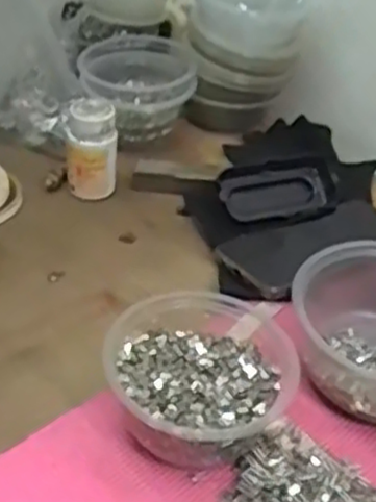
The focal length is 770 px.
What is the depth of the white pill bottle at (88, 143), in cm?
70.0
